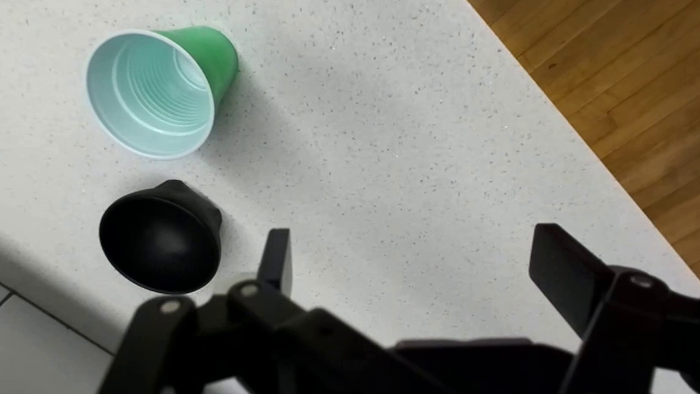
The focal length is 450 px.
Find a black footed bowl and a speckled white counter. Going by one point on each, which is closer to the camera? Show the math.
Black footed bowl: pixel (163, 237), depth ~ 48.4 cm
Speckled white counter: pixel (397, 161), depth ~ 43.5 cm
Comparison: 43.5 < 48.4
Answer: speckled white counter
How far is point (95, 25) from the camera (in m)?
0.408
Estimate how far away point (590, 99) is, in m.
1.196
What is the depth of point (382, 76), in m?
0.398
